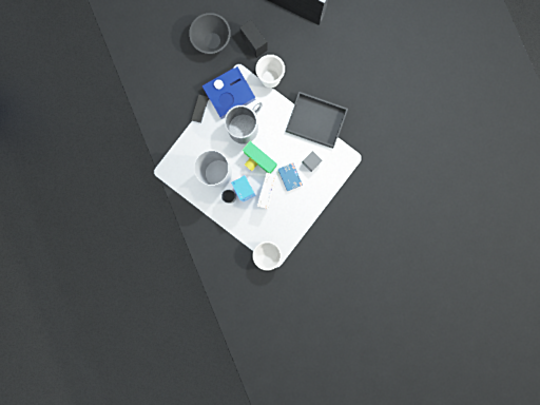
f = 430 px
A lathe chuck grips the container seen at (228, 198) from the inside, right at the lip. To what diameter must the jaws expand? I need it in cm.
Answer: 3.4
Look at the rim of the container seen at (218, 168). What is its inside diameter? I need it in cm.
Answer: 8.2
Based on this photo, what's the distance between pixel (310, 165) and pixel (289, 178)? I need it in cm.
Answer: 6.8
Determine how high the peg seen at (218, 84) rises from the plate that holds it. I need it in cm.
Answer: 0.7
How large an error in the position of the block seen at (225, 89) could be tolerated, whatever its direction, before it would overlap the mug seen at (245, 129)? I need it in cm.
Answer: 1.0
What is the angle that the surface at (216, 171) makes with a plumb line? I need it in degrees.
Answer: 90
